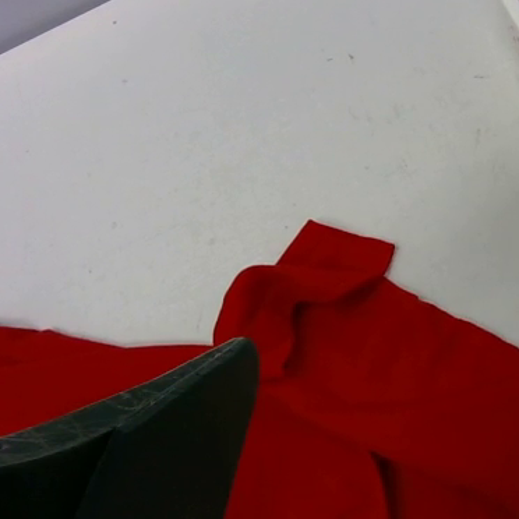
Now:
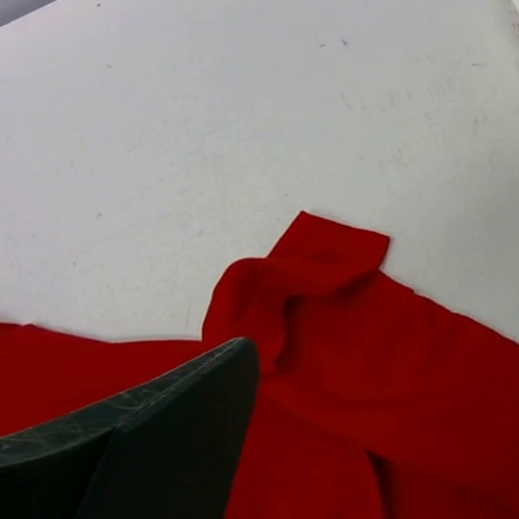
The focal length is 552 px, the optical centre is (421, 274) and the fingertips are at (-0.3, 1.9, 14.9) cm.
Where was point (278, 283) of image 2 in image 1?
[287, 290]
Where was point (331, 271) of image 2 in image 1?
[337, 278]
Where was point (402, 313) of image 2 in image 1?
[407, 318]
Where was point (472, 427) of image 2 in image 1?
[474, 430]
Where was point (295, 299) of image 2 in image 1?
[302, 305]
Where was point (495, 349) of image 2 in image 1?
[498, 354]
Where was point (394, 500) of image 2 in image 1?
[398, 500]
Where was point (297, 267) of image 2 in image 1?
[305, 274]
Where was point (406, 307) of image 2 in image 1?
[411, 313]
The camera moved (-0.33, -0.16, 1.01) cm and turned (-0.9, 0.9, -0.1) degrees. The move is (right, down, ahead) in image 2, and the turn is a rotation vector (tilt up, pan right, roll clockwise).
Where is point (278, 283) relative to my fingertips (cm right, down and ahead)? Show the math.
In image 1: (287, 290)
Lens distortion: small
Without the rotation = (287, 290) rotated by (0.9, -0.9, 0.1) degrees = (278, 281)
Disparity in y = 281 - 283 = -2 px, too small to triangulate
Estimated depth ≈ 33.3 cm
Right of the camera = (x - centre x) × depth / focal length = (278 - 421) × 33.3 / 552 = -8.6 cm
Down from the camera = (y - centre y) × depth / focal length = (283 - 274) × 33.3 / 552 = 0.5 cm
From the fingertips = (right, down, depth) - fingertips = (-8.6, 0.5, 33.3) - (-0.3, 1.9, 14.9) = (-8.3, -1.4, 18.4) cm
Is that point where the fingertips would close? no
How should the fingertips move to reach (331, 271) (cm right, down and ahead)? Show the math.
In image 1: (337, 278)
Lens distortion: small
Without the rotation = (337, 278) rotated by (0.9, -0.9, 0.1) degrees = (328, 269)
Disparity in x = 328 - 331 = -3 px, too small to triangulate
Estimated depth ≈ 34.5 cm
Right of the camera = (x - centre x) × depth / focal length = (331 - 421) × 34.5 / 552 = -5.6 cm
Down from the camera = (y - centre y) × depth / focal length = (271 - 274) × 34.5 / 552 = -0.2 cm
From the fingertips = (right, down, depth) - fingertips = (-5.6, -0.2, 34.5) - (-0.3, 1.9, 14.9) = (-5.3, -2.1, 19.6) cm
Is that point where the fingertips would close? no
